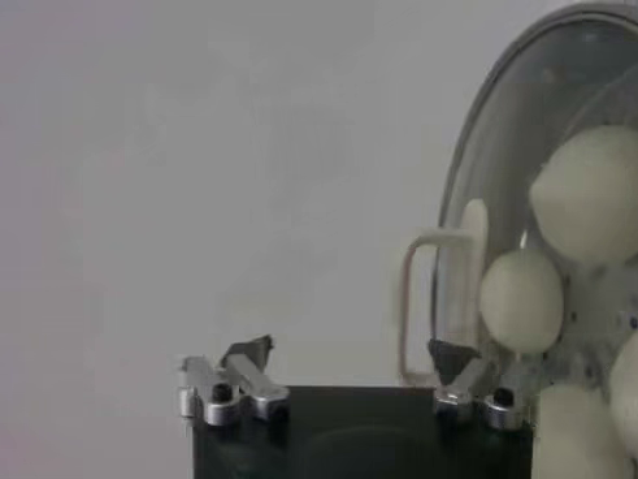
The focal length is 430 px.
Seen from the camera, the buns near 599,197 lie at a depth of 21.9 cm.
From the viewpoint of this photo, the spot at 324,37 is 52.4 cm away.
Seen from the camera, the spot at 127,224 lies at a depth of 55.4 cm.
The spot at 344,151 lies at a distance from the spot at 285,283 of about 18.4 cm.
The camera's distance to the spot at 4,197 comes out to 55.2 cm.
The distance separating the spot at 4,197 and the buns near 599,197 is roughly 64.1 cm.
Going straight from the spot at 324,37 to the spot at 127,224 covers 34.0 cm.
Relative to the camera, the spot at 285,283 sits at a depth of 55.8 cm.
